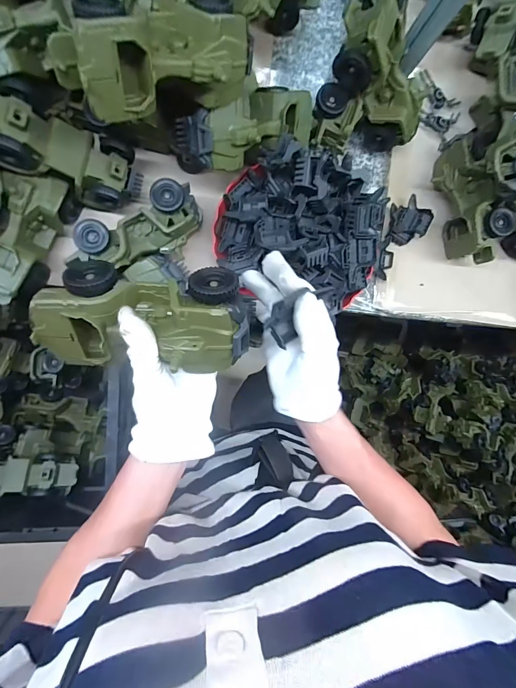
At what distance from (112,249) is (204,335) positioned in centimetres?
25.5

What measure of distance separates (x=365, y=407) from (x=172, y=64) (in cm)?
90.1

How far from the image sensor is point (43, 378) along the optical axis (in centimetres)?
71.6

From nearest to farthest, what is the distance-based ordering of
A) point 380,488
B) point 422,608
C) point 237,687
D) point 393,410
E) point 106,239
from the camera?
point 237,687 < point 422,608 < point 380,488 < point 106,239 < point 393,410

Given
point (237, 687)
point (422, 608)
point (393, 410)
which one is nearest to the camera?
point (237, 687)

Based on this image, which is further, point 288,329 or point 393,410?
point 393,410

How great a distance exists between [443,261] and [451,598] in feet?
1.725

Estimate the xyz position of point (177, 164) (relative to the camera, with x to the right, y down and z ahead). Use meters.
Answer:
(-0.127, -0.282, 0.546)

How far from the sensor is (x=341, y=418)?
1.109ft

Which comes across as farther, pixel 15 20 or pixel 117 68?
pixel 15 20

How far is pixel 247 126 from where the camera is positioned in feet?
1.384

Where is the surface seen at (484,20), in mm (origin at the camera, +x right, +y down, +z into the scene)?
(349, -500, 537)

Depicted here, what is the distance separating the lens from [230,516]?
306 mm

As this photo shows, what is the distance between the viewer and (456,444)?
926mm

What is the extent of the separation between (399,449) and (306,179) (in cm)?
83.7

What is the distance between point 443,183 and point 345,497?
1.664 ft

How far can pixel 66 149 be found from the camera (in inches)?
17.39

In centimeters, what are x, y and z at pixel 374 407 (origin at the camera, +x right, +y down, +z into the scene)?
(34.4, 18.8, 103.2)

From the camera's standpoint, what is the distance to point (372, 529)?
246mm

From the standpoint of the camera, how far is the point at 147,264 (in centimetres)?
47.9

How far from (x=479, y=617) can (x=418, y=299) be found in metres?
0.474

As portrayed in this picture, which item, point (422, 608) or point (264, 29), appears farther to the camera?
point (264, 29)

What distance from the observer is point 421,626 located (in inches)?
7.03
